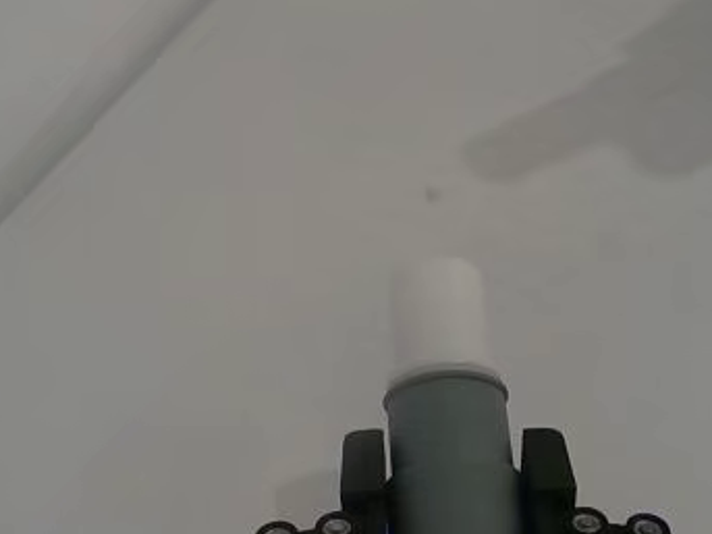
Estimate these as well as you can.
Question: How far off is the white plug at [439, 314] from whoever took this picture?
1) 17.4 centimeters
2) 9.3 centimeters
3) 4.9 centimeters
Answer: 1) 17.4 centimeters

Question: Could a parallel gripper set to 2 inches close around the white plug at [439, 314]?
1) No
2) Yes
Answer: 2) Yes

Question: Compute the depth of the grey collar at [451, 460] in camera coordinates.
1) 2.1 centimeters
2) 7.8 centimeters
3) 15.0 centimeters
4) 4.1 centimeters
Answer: 3) 15.0 centimeters

